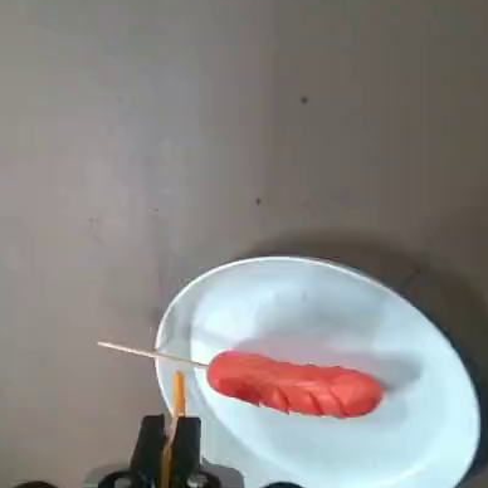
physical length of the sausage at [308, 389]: 3.8 inches
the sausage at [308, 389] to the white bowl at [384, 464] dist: 3.1 inches
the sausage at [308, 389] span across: 1.0 inches
